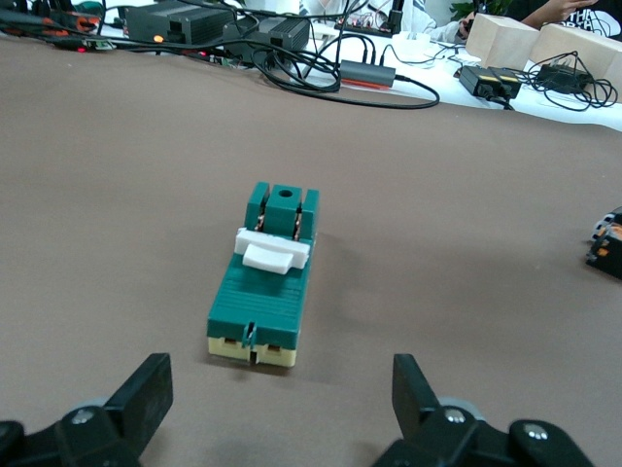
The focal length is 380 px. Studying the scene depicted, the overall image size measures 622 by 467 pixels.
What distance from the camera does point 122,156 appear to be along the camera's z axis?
0.342 meters

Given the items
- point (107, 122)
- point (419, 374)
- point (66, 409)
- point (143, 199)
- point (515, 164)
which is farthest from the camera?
point (515, 164)

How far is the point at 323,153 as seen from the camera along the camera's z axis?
0.394 meters

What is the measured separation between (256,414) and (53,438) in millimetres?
85

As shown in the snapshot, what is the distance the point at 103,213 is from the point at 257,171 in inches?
5.23

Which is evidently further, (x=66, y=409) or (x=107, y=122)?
(x=107, y=122)

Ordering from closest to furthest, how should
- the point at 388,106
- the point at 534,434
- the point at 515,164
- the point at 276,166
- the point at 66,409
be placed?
the point at 534,434
the point at 66,409
the point at 276,166
the point at 515,164
the point at 388,106

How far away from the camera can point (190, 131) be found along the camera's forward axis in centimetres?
40.1

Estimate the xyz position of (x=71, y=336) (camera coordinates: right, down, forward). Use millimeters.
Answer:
(-123, 50, 190)

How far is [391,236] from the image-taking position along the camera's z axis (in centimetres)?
29.0

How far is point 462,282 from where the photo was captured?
257mm

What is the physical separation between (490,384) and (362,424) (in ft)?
0.243

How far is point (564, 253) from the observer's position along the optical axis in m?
0.300

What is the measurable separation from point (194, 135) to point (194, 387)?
289 millimetres

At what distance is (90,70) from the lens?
1.713 ft

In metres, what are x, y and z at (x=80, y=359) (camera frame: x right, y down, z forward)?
(-0.113, 0.059, 0.180)

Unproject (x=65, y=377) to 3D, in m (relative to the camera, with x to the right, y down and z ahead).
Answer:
(-0.115, 0.064, 0.172)

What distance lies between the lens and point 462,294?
9.74 inches

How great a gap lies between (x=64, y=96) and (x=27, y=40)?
11.08 inches

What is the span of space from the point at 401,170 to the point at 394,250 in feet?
0.446

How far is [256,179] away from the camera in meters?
0.336

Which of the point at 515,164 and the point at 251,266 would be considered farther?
the point at 515,164

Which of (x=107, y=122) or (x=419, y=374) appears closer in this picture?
(x=419, y=374)
